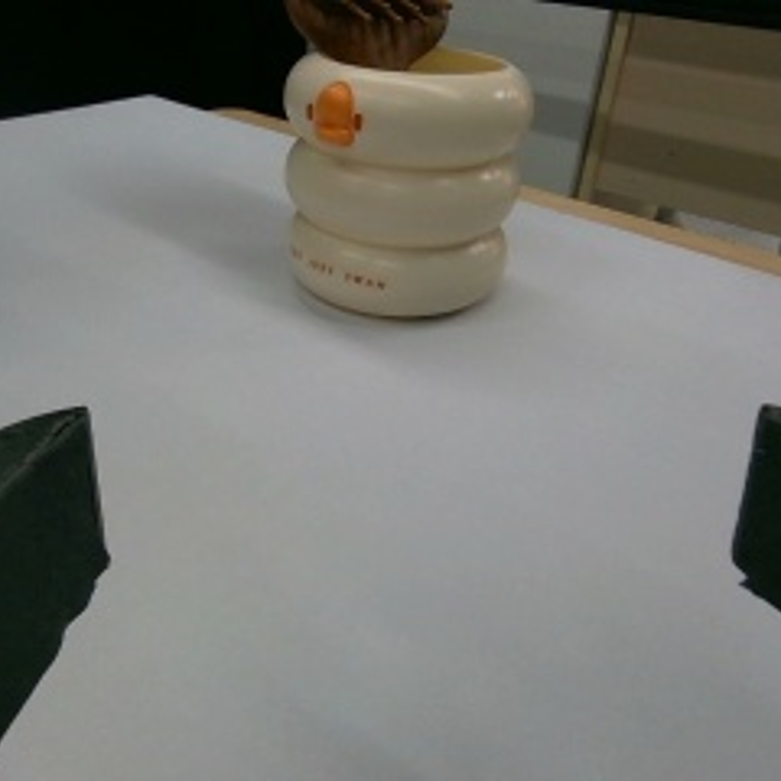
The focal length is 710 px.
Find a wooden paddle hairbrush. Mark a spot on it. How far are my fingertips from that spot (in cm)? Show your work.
Where the fingertips would meet: at (412, 444), depth ≈ 11.2 cm
Wooden paddle hairbrush: at (375, 34), depth ≈ 28.6 cm
Forward = object depth - fingertip depth = 28.6 - 11.2 = 17.4 cm
Right of the fingertips ≈ 0.0 cm
Down from the fingertips ≈ -15.4 cm
Total distance = sqrt(forward^2 + right^2 + down^2) = sqrt(17.4^2 + 0.0^2 + (-15.4)^2) = 23.2 cm
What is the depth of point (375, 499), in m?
0.214
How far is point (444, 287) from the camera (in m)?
0.299
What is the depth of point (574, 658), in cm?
17.1
